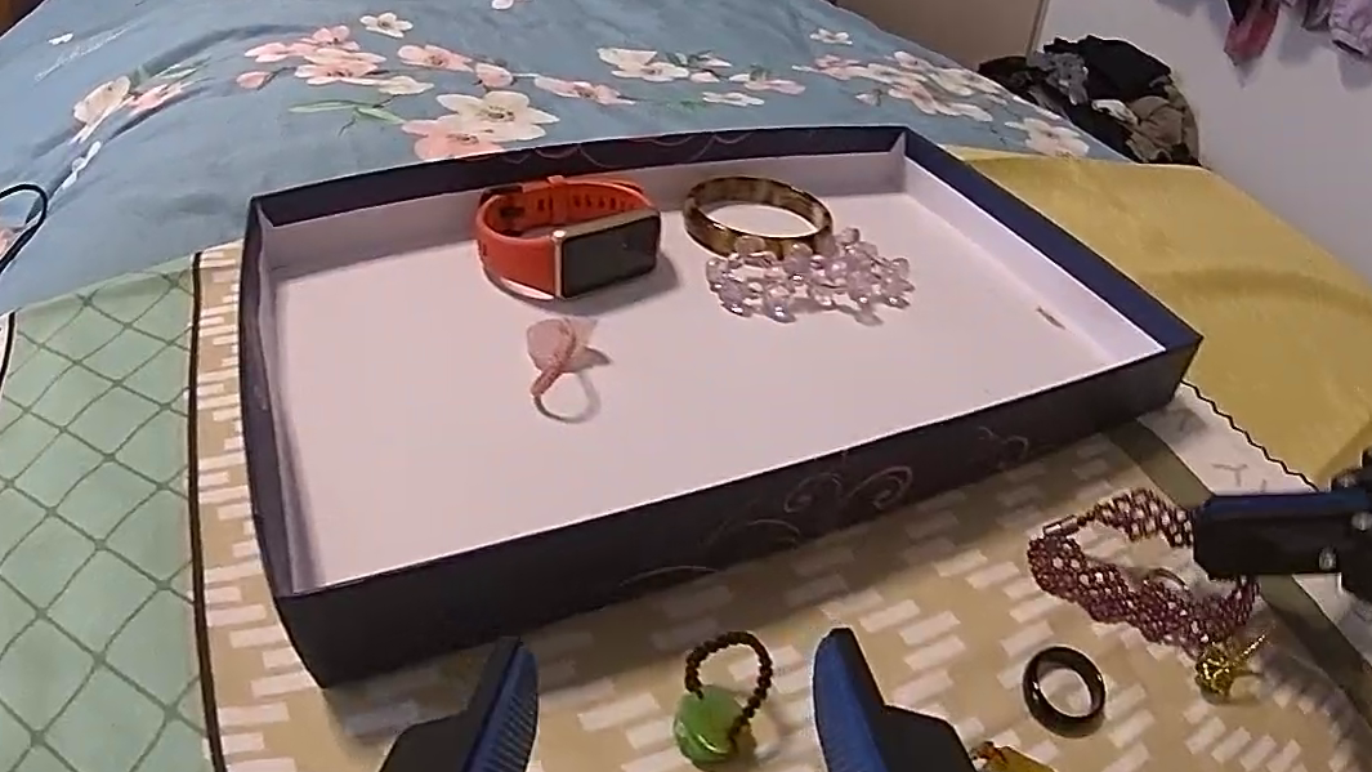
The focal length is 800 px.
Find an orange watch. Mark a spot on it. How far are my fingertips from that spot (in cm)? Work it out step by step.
Where the fingertips would meet: at (672, 658), depth ≈ 13.1 cm
Orange watch: at (570, 241), depth ≈ 24.6 cm
Ahead = object depth − fingertip depth = 24.6 − 13.1 = 11.5 cm
Right of the fingertips ≈ -3.3 cm
Down from the fingertips ≈ -10.2 cm
Distance = √(ahead² + right² + down²) = √(11.5² + (-3.3)² + (-10.2)²) = 15.7 cm
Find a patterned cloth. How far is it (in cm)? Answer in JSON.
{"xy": [61, 525], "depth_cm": 16.9}
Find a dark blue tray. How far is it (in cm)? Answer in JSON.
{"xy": [718, 531], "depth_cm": 17.4}
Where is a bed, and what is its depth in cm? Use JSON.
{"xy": [305, 48], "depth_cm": 62.6}
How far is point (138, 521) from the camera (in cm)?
17.5
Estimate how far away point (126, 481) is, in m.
0.184
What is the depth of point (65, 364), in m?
0.216
